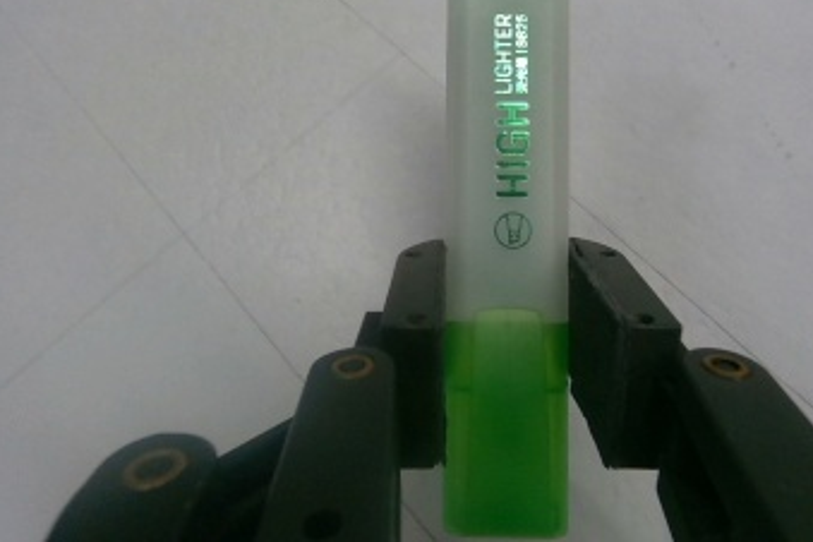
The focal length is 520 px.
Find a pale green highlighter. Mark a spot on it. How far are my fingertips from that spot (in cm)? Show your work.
Where the fingertips would meet: pixel (500, 284), depth ≈ 11.2 cm
Pale green highlighter: pixel (507, 53), depth ≈ 8.6 cm
Forward = object depth - fingertip depth = 8.6 - 11.2 = -2.6 cm
Right of the fingertips ≈ -0.1 cm
Down from the fingertips ≈ -3.9 cm
Distance = √(forward² + right² + down²) = √((-2.6)² + (-0.1)² + (-3.9)²) = 4.7 cm
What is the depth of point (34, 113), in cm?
18.0
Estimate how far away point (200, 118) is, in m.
0.175
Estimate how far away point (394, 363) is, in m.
0.073
